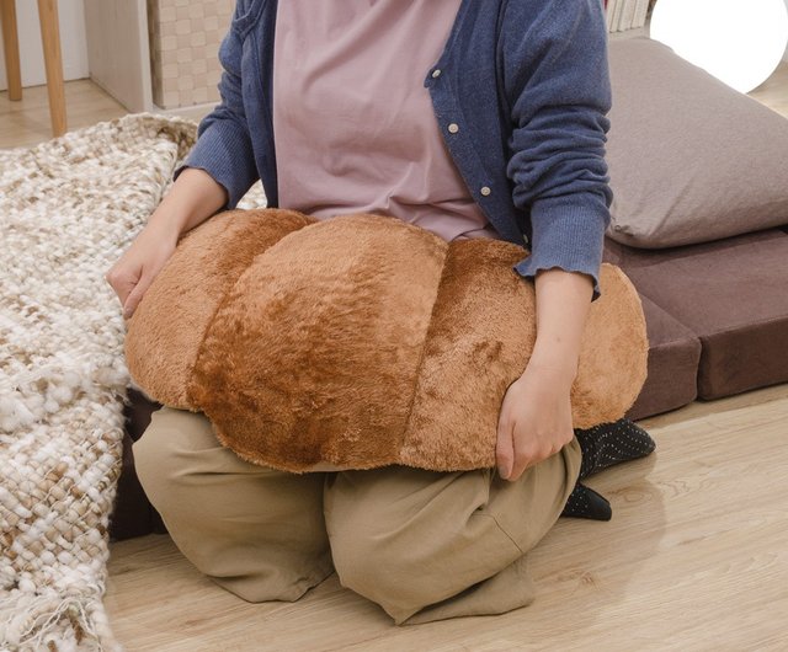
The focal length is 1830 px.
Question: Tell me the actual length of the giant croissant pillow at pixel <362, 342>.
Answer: 55 centimetres

